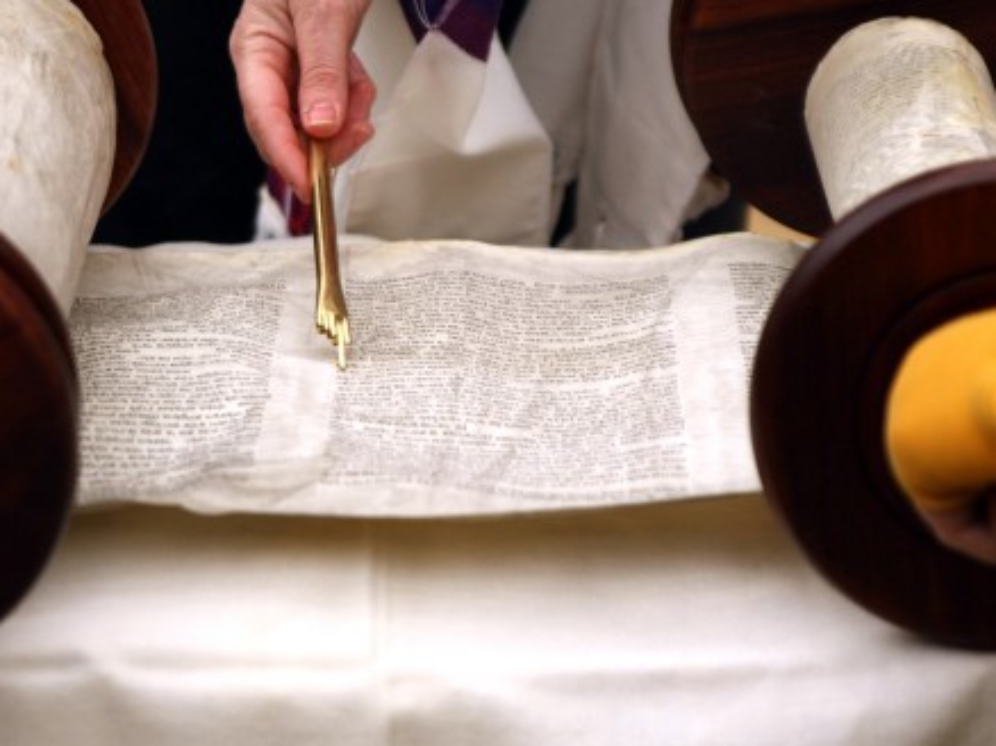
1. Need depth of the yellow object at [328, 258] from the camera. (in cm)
133.5
